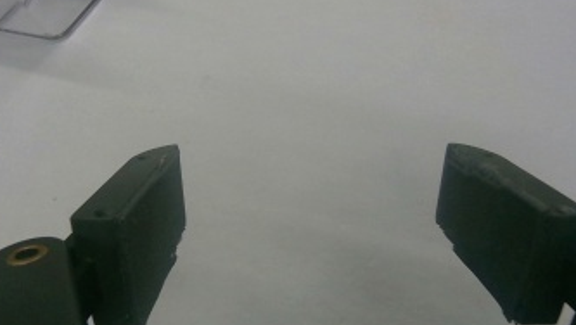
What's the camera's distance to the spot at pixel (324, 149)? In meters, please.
0.156m

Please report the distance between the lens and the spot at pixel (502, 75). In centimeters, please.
17.5cm

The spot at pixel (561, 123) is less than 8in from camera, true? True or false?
true

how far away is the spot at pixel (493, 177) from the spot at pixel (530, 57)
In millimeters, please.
133mm

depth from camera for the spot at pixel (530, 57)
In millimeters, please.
180mm

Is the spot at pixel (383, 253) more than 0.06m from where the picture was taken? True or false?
true

